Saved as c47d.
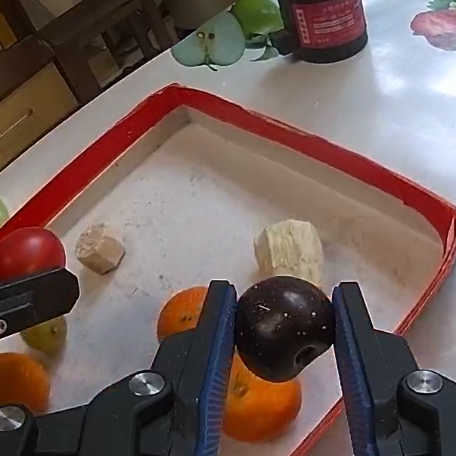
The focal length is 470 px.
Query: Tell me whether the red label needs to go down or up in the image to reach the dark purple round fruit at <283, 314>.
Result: down
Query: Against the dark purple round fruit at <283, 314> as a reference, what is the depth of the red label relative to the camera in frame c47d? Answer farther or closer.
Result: farther
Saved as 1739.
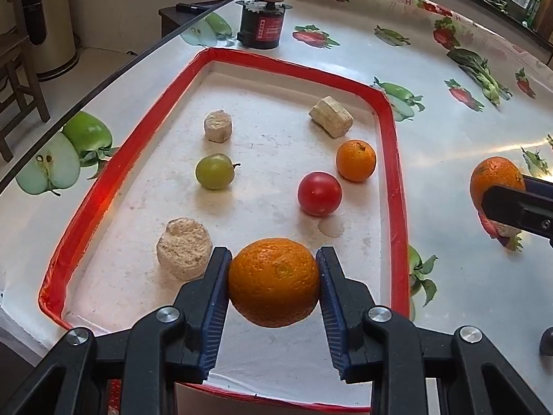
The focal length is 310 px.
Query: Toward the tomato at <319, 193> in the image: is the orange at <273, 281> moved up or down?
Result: up
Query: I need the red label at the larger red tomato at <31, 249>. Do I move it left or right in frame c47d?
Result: left
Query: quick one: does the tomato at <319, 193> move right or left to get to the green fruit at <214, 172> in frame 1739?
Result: left
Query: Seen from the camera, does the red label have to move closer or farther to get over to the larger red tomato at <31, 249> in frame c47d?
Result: closer
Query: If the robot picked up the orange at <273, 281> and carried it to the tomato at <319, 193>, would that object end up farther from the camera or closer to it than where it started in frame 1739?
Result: farther
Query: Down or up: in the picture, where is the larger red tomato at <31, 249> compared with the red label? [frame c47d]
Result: down
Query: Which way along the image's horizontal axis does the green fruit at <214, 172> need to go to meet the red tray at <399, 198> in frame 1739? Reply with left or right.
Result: right
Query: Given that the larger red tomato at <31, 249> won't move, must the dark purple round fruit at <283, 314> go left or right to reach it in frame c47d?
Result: left
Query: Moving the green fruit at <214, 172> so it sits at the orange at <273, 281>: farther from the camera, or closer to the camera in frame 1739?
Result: closer
